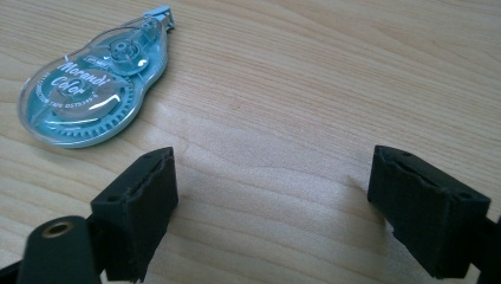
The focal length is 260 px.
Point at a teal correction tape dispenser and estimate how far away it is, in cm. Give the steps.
Location: (82, 95)
Endpoints: (28, 129), (166, 50)
Size in the image = √((166 - 28)² + (129 - 50)²) = 159 px
Physical size ≈ 7.2 cm
Distance = focal length · physical size / size in the image = 260 · 7.2 / 159 = 11.8 cm
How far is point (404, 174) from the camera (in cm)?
7.1
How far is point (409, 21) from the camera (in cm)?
15.8
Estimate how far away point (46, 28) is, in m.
0.156
